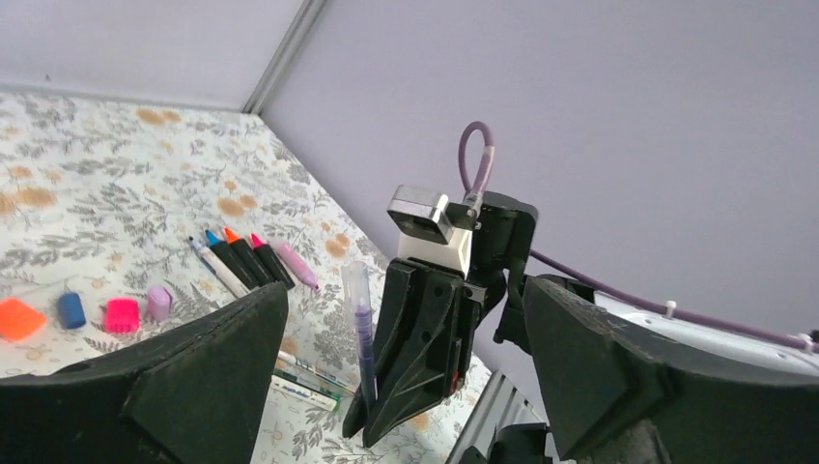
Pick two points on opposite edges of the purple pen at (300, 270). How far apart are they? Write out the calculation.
True size ≈ 10.3 cm
Edge pixels: (273, 238), (317, 289)
Size in the image = √((317 − 273)² + (289 − 238)²) = 67 px
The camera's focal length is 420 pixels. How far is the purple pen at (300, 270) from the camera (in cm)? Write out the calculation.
Depth = focal length × true size ÷ size in the image = 420 × 10.3 ÷ 67 = 64.6 cm
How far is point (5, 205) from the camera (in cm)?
40.9
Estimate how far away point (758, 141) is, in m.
0.557
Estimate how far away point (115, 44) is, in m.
0.590
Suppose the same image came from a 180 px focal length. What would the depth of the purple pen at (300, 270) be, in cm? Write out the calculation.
Depth = focal length × true size ÷ size in the image = 180 × 10.3 ÷ 67 = 27.7 cm
